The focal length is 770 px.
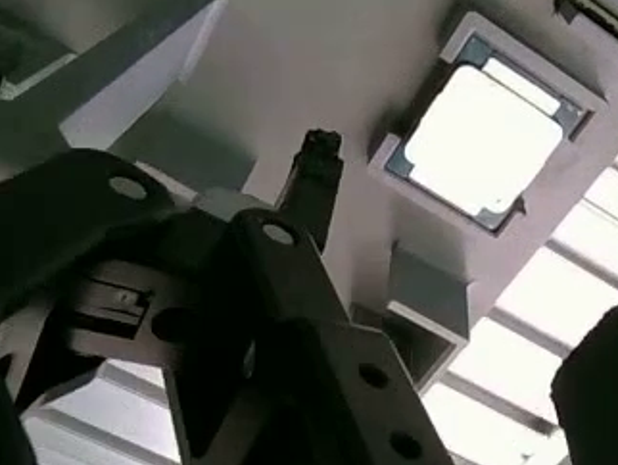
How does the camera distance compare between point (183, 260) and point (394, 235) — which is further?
point (394, 235)

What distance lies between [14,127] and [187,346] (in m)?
0.063

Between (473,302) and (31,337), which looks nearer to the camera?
(31,337)

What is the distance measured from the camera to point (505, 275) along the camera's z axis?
0.294 meters

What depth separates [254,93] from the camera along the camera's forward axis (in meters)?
0.276

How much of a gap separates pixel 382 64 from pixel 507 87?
43 mm

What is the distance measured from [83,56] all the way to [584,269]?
0.202m

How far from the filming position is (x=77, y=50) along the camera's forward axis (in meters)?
0.279

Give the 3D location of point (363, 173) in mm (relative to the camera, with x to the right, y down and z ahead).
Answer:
(21, -21, 283)

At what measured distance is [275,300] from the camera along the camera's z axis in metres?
0.097

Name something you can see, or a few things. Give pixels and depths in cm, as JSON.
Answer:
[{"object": "cpu", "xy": [480, 145], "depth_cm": 25.6}]

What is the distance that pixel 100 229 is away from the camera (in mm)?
99

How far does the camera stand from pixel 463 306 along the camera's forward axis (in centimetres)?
28.2

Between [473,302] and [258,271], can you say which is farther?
[473,302]

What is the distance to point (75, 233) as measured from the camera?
0.097m

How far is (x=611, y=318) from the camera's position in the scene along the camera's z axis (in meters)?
0.143

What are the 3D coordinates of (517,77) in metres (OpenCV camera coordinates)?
(0.068, -0.050, 0.247)

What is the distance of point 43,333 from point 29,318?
0.035ft
